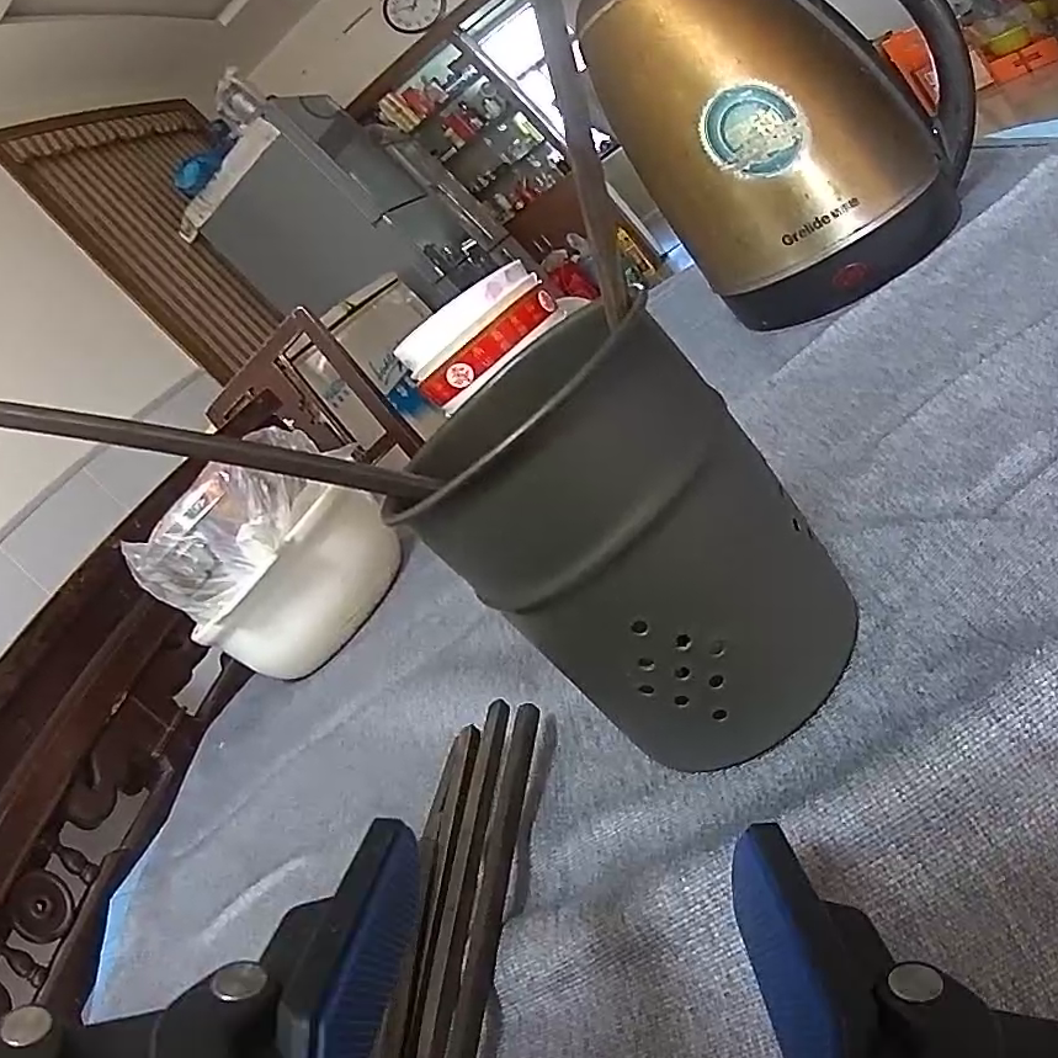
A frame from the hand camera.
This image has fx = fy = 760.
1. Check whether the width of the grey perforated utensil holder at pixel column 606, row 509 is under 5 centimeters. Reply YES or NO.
NO.
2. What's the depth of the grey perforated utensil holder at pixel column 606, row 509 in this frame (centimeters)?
Relative to the camera, the grey perforated utensil holder at pixel column 606, row 509 sits at a depth of 14.9 centimeters.
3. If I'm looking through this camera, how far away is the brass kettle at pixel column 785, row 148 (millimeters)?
The distance between the lens and the brass kettle at pixel column 785, row 148 is 295 millimeters.
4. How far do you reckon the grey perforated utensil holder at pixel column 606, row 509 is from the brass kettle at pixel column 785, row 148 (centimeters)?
Between the grey perforated utensil holder at pixel column 606, row 509 and the brass kettle at pixel column 785, row 148, the distance is 27.0 centimeters.
